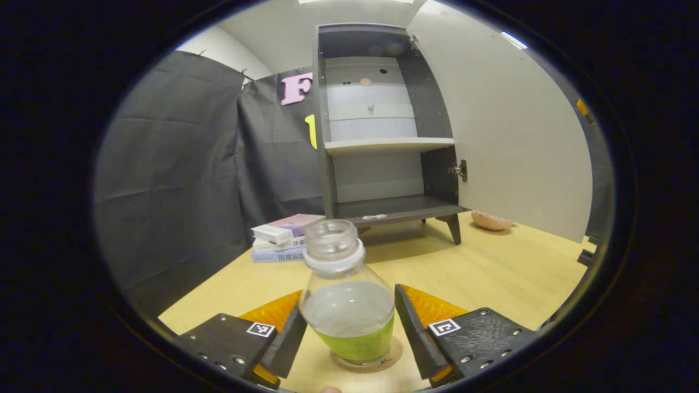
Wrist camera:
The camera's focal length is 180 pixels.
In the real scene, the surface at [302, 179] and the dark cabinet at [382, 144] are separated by 71.3 centimeters, point to point.
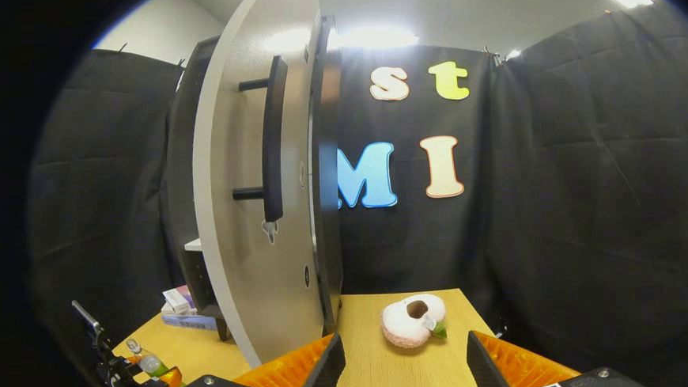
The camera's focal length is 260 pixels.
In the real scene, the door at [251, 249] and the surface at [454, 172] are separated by 92.8 centimeters, point to point.
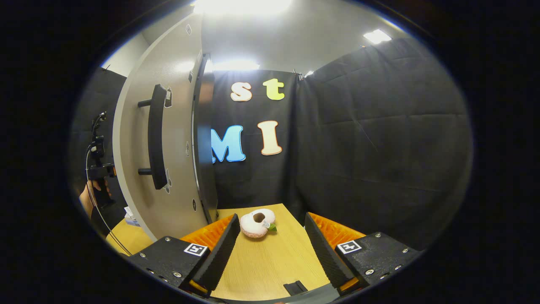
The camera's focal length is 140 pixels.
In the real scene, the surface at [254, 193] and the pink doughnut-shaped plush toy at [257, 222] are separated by 42.8 centimeters, point to point.
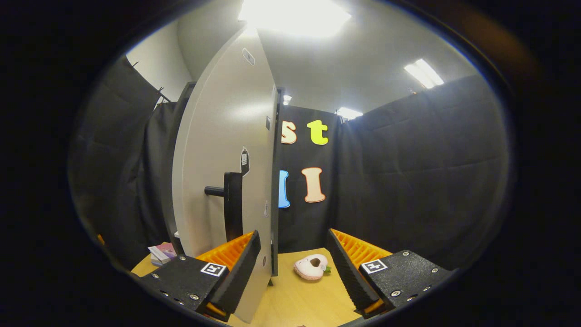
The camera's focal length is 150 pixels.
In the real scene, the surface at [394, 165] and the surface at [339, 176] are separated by 46.8 centimeters, point to point.
